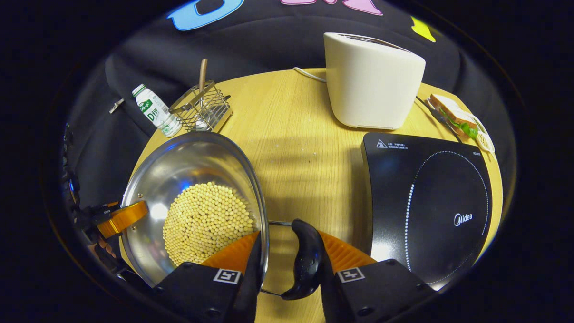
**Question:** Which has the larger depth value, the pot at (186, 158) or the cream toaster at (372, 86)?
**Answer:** The pot.

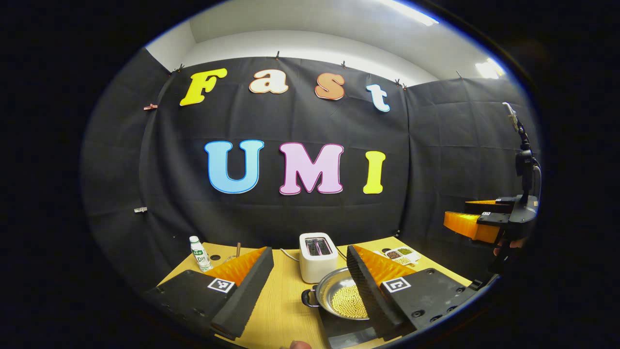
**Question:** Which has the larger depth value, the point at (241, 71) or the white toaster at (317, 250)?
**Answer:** The point at (241, 71).

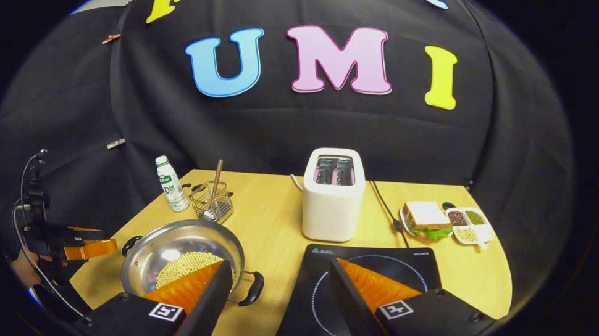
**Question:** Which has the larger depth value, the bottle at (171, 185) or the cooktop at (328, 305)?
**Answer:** The bottle.

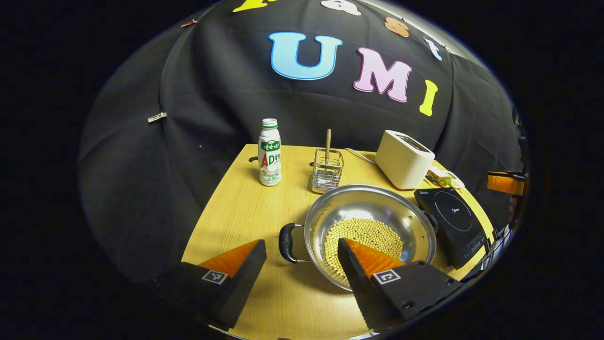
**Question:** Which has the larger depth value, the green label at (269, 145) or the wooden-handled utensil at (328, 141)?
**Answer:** The wooden-handled utensil.

